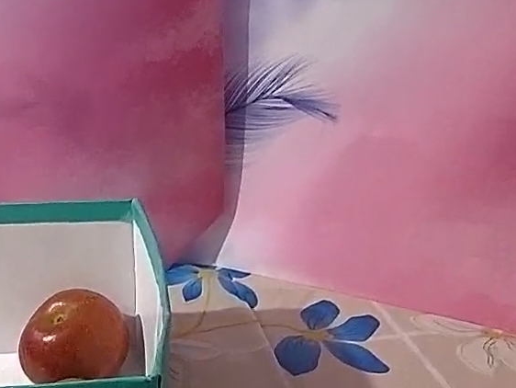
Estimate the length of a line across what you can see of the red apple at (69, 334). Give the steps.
Real size ≈ 6.7 cm
Edges: (20, 339), (128, 330)
Size in the image = sqrt((128 - 20)^2 + (339 - 330)^2) = 108 px
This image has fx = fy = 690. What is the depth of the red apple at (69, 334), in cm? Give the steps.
Depth = focal length * real size / size in the image = 690 * 6.7 / 108 = 42.8 cm
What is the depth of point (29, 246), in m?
0.437
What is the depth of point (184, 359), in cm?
46.6
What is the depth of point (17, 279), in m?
0.446
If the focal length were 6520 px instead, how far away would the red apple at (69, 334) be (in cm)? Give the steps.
Depth = focal length * real size / size in the image = 6520 * 6.7 / 108 = 404.5 cm
